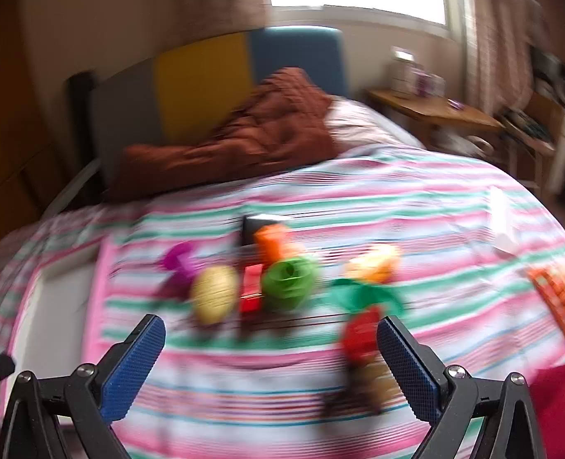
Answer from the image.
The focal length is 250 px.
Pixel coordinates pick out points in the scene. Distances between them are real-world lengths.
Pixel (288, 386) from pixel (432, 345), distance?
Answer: 14.9 cm
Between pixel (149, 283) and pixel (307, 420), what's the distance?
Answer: 25.4 cm
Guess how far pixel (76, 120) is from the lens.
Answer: 86.8 cm
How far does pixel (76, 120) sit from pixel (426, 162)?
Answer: 145.0 cm
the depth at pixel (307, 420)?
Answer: 16.6 cm
